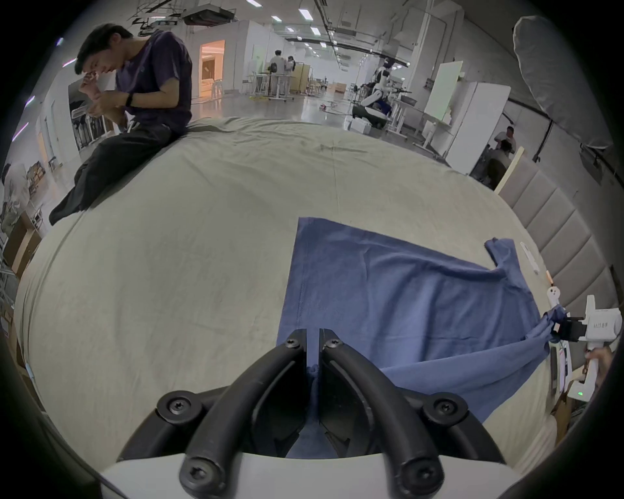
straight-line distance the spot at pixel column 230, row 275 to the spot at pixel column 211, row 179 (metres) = 0.229
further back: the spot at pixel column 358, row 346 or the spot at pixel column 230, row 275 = spot at pixel column 230, row 275
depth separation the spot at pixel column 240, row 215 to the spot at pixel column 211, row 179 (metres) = 0.052
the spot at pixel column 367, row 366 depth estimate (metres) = 0.066
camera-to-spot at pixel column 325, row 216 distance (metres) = 0.287
